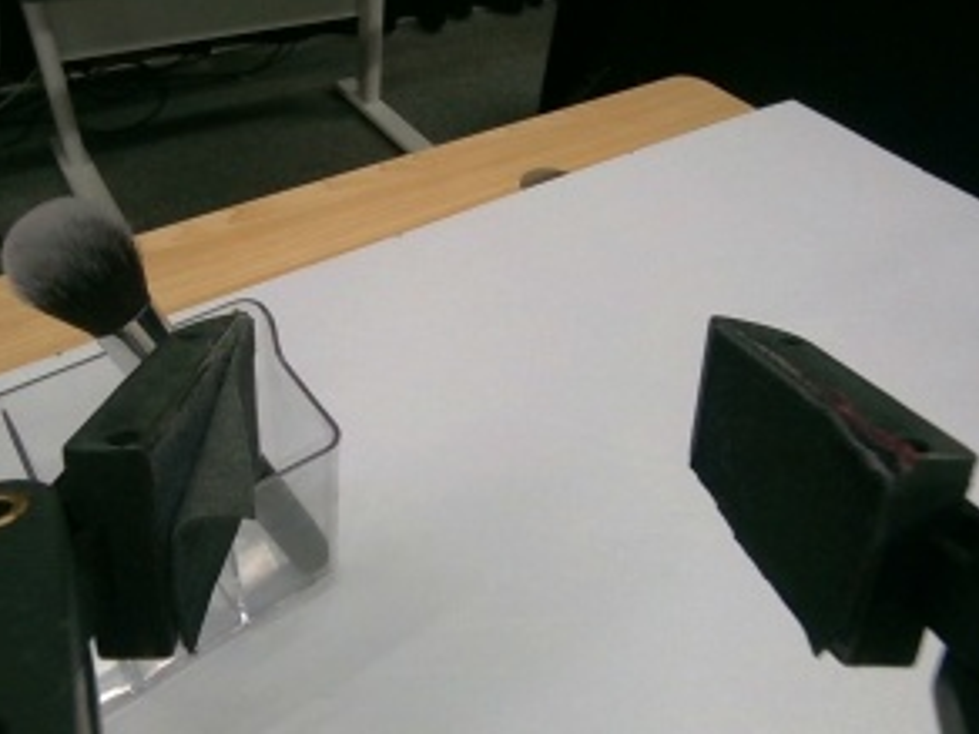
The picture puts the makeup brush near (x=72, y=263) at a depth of 0.193 meters.
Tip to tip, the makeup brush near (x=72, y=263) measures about 0.046 meters.
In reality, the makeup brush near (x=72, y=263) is 0.030 meters wide.
